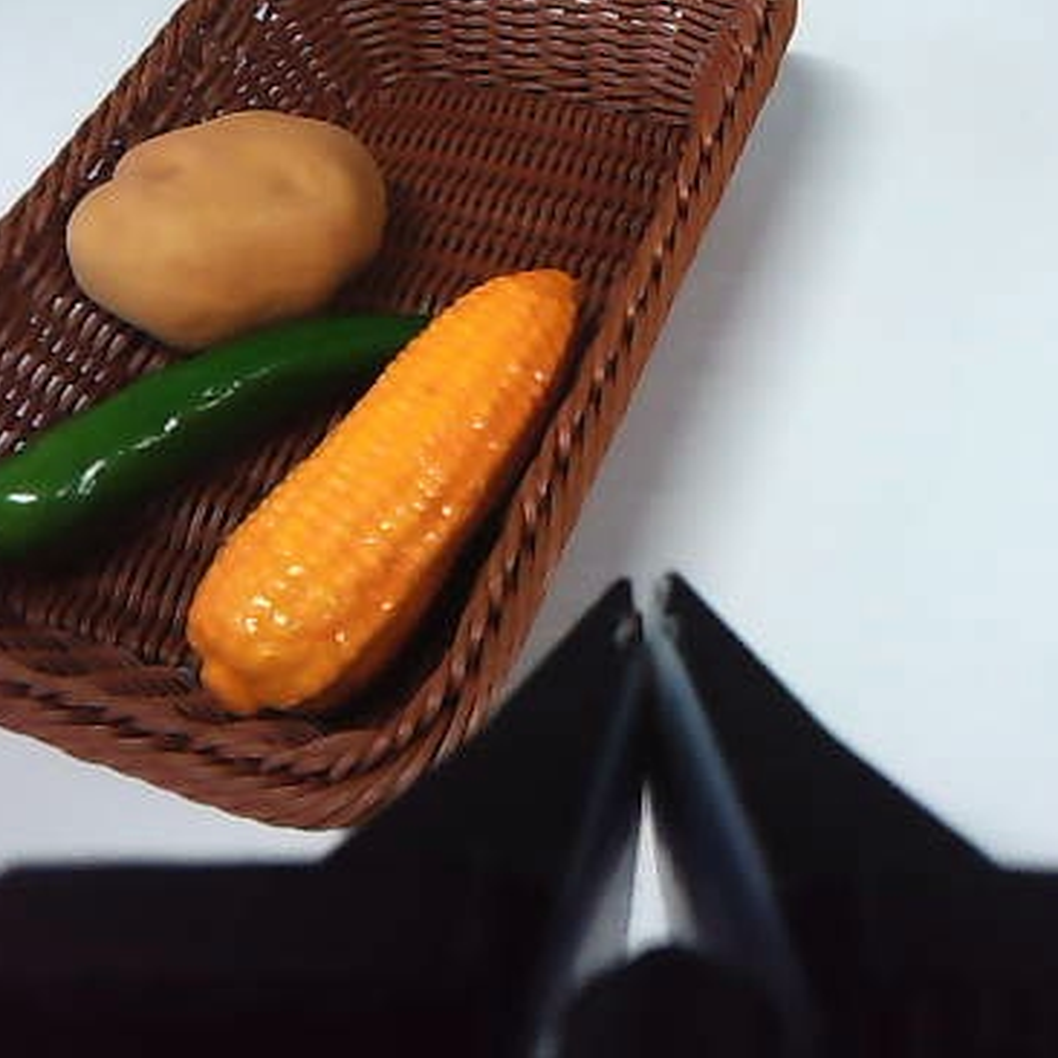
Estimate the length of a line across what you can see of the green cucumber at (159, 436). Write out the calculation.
Real size ≈ 2.8 cm
Opposite edges: (130, 384), (181, 475)
Apparent size = √((181 - 130)² + (475 - 384)²) = 104 px
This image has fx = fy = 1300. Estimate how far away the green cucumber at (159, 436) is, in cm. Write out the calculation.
Distance = focal length · real size / apparent size = 1300 · 2.8 / 104 = 35.0 cm
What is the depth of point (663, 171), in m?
0.443
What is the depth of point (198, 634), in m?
0.303
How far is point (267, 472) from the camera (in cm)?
37.5
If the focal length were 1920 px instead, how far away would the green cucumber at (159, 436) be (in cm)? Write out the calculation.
Distance = focal length · real size / apparent size = 1920 · 2.8 / 104 = 51.7 cm
